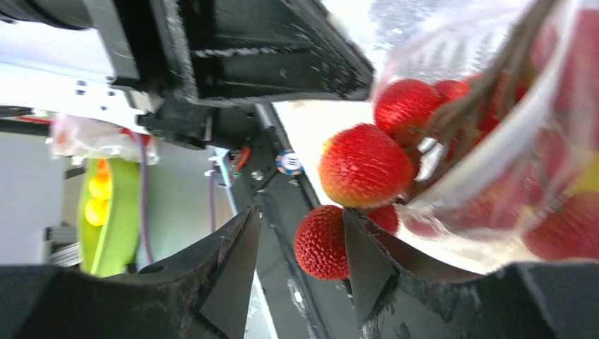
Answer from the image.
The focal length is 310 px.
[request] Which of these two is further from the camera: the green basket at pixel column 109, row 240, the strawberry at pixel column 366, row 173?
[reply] Of the green basket at pixel column 109, row 240 and the strawberry at pixel column 366, row 173, the camera is farther from the green basket.
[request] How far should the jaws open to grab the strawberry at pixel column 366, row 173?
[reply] The real-world width of the strawberry at pixel column 366, row 173 is close to 3.6 centimetres.
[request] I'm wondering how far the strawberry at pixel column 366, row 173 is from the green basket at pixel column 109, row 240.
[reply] Taking depth into account, the green basket at pixel column 109, row 240 and the strawberry at pixel column 366, row 173 are 68.9 centimetres apart.
